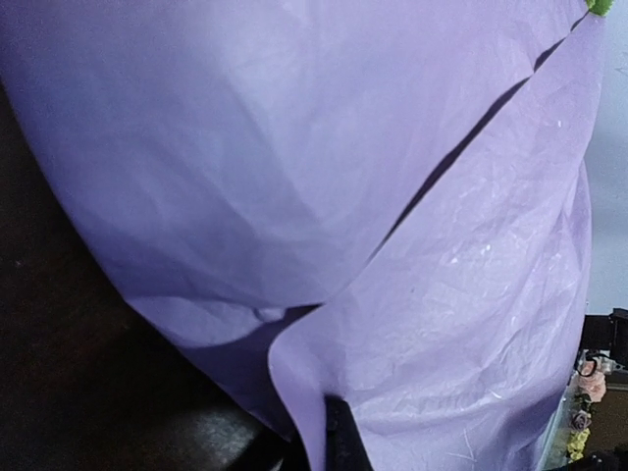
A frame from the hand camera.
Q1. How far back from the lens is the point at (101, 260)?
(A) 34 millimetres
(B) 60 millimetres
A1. (B) 60 millimetres

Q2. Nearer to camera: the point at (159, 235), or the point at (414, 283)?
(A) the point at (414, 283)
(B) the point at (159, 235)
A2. (B) the point at (159, 235)

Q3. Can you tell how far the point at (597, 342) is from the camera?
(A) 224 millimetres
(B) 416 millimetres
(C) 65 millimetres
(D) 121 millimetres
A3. (B) 416 millimetres

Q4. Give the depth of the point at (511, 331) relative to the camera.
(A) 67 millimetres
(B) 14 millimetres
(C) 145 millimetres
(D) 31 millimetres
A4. (C) 145 millimetres

